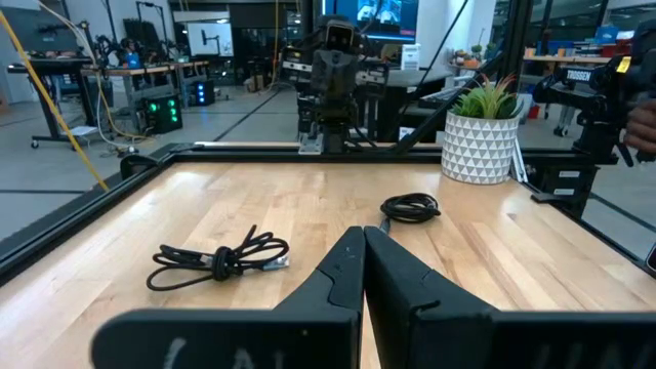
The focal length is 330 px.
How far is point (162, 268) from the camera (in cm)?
38.8
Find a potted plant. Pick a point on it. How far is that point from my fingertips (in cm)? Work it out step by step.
Where the fingertips would meet: at (361, 245), depth ≈ 11.0 cm
Potted plant: at (482, 118), depth ≈ 63.3 cm
Ahead = object depth - fingertip depth = 63.3 - 11.0 = 52.3 cm
Right of the fingertips ≈ 28.0 cm
Down from the fingertips ≈ -15.2 cm
Total distance = sqrt(ahead^2 + right^2 + down^2) = sqrt(52.3^2 + 28.0^2 + (-15.2)^2) = 61.2 cm
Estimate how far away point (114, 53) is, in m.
4.511
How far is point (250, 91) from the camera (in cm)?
638.5
